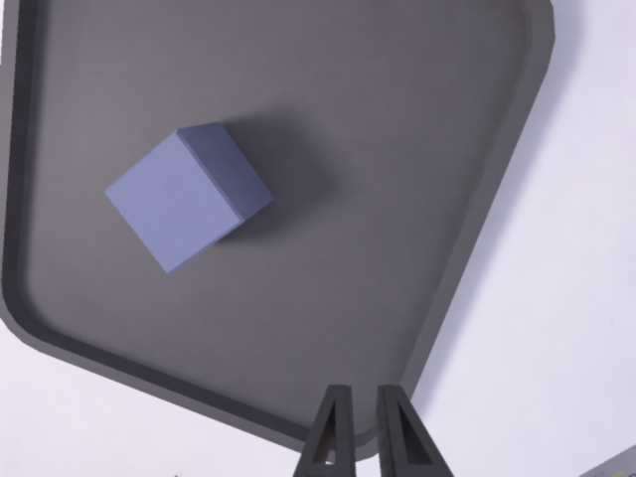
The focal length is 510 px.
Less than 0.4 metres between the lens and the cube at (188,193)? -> Yes
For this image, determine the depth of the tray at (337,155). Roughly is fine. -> 0.23 metres
